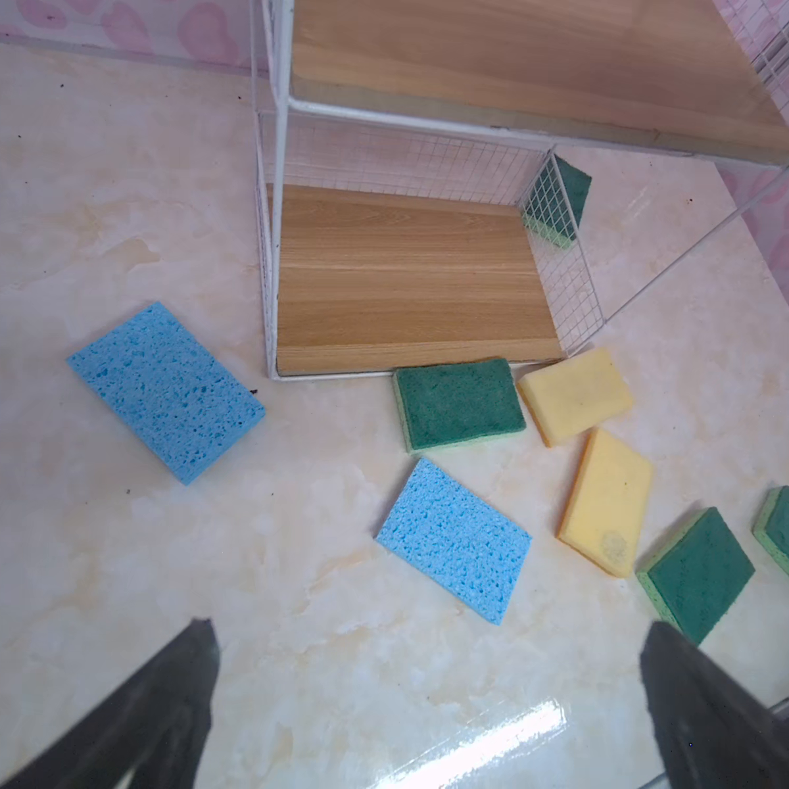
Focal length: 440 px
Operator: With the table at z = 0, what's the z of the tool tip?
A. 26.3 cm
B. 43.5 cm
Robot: A. 26.3 cm
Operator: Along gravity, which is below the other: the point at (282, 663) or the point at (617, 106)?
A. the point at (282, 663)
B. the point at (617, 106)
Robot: A. the point at (282, 663)
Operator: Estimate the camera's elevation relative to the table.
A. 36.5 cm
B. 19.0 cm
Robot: A. 36.5 cm
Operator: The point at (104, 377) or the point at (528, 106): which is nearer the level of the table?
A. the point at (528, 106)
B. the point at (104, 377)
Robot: B. the point at (104, 377)
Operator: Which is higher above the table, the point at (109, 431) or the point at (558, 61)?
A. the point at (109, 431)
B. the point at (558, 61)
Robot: B. the point at (558, 61)
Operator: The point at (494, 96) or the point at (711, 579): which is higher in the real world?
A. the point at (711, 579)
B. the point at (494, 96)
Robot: B. the point at (494, 96)
